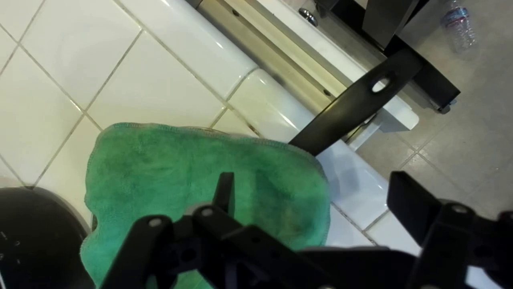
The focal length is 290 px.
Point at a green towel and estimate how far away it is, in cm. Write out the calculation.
Pixel: (176, 181)
Edges: (89, 209), (321, 165)
Span in pixels = √((321 - 89)² + (209 - 165)²) = 236 px
True span ≈ 15.9 cm
Depth = focal length · true span / span in pixels = 290 · 15.9 / 236 = 19.5 cm
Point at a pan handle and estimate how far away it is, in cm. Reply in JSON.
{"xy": [352, 108], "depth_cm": 18.8}
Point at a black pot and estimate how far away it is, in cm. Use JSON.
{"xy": [36, 241], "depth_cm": 25.3}
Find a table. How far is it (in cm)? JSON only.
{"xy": [160, 84], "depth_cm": 27.8}
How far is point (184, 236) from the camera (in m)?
0.110
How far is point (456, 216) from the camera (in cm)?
11.1
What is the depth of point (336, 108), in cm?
19.1
